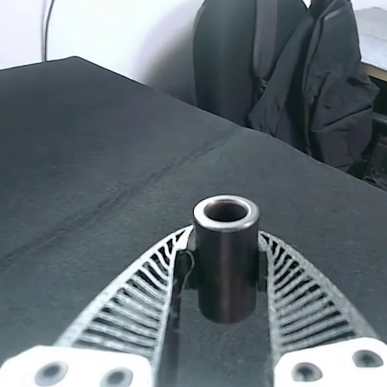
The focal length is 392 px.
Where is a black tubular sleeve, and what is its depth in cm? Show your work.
Position in the image: (225, 270)
Endpoints: (226, 195), (226, 323)
Apparent size = 323 − 195 = 128 px
Actual size ≈ 4.2 cm
Distance from the camera = focal length × actual size ÷ apparent size = 392 × 4.2 ÷ 128 = 12.9 cm
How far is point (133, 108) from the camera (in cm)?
52.0
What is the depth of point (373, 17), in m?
1.516
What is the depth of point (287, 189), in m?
0.424
